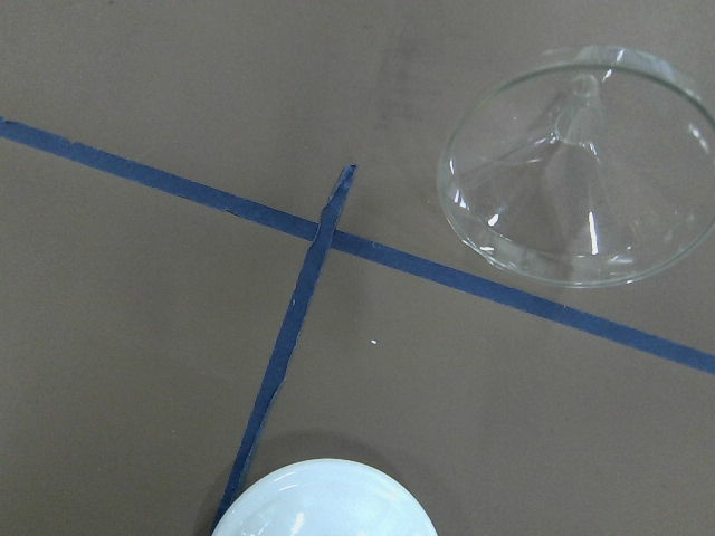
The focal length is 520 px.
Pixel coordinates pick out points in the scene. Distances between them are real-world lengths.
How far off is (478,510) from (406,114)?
204mm

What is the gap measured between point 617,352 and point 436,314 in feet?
0.316

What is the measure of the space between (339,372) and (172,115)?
0.508 ft

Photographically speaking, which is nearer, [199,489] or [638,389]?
[199,489]

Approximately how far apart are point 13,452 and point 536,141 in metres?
0.301

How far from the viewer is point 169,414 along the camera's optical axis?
24.5 cm

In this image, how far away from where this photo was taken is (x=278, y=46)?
27.4cm

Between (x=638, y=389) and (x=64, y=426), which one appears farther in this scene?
(x=638, y=389)

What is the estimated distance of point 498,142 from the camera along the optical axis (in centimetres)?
27.7

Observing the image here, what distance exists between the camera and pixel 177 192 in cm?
25.9

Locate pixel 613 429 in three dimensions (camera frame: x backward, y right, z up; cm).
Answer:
(-26.2, 13.0, -8.1)

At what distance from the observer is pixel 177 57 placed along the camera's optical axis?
26.8 cm

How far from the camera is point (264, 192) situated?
263 mm

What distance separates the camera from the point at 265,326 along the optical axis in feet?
0.834

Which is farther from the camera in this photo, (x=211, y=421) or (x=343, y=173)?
(x=343, y=173)

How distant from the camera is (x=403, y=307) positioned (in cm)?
26.1

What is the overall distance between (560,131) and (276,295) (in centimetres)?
17.5

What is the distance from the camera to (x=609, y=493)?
25.8cm

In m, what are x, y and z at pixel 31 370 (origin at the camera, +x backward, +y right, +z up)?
(-0.243, -0.153, -0.047)

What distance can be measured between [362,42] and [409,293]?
0.448ft

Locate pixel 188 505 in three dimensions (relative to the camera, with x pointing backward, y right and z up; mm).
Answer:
(-241, -79, -109)
